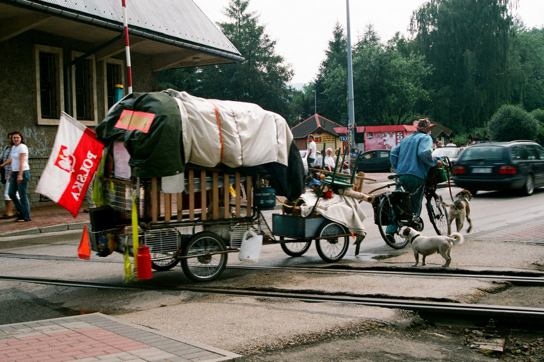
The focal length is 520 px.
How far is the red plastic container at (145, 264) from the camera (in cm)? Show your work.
Edge pixels: (143, 245), (145, 279)
Physical size ≈ 35.9 cm
Size in pixels = √((145 - 143)² + (279 - 245)²) = 34 px
Distance from the camera = focal length × physical size / size in pixels = 520 × 35.9 / 34 = 549.1 cm
